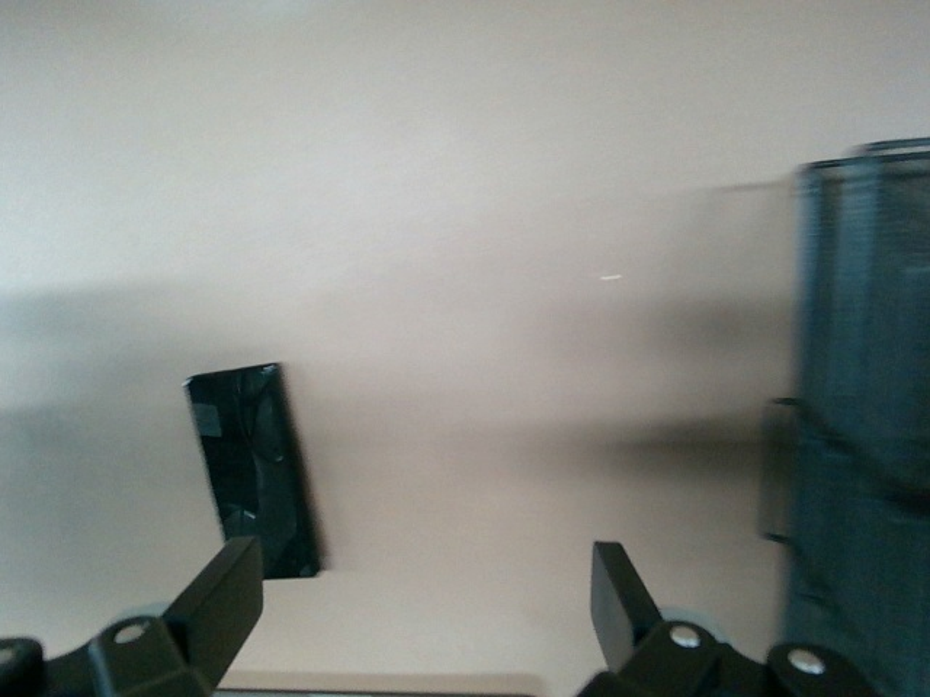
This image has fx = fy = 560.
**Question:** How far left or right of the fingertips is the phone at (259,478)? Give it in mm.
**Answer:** Left by 137 mm.

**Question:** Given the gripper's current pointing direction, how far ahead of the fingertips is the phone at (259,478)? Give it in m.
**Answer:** 0.234 m.

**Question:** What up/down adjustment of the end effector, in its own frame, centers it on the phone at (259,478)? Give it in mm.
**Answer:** Down by 59 mm.

